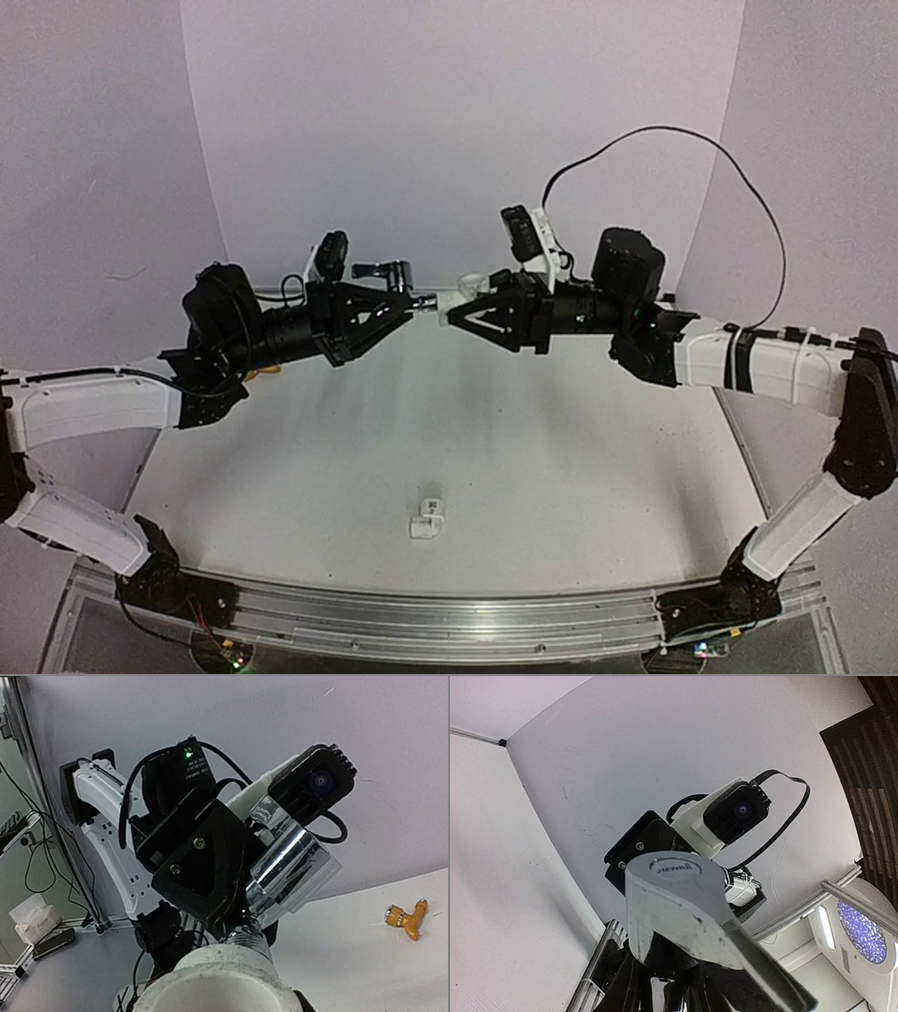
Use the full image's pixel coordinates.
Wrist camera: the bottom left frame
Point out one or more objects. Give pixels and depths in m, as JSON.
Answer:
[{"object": "brass-gold faucet", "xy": [405, 920], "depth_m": 0.519}, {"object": "shiny silver faucet", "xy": [297, 870], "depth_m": 0.118}]

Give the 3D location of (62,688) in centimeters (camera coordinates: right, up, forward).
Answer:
(-36.4, 35.3, 58.2)

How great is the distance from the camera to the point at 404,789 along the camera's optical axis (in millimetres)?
609

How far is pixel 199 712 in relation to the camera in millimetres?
591

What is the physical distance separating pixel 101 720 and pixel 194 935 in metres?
0.516

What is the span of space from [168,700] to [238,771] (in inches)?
8.21

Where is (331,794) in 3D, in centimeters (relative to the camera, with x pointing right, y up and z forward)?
(6.7, 3.1, 18.4)

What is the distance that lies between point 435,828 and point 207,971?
2.479 feet

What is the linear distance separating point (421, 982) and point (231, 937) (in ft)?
1.529

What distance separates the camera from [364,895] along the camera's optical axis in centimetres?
66.4

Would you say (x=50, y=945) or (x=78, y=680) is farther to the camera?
(x=50, y=945)

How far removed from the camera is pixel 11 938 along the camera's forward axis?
1429 millimetres

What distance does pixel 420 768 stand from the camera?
1.925 feet

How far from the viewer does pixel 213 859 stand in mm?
176

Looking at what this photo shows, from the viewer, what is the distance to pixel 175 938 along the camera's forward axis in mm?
583

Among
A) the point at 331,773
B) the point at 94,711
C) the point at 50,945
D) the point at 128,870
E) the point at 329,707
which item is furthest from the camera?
the point at 50,945

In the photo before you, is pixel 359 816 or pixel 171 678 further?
pixel 359 816

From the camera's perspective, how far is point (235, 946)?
10.3 centimetres
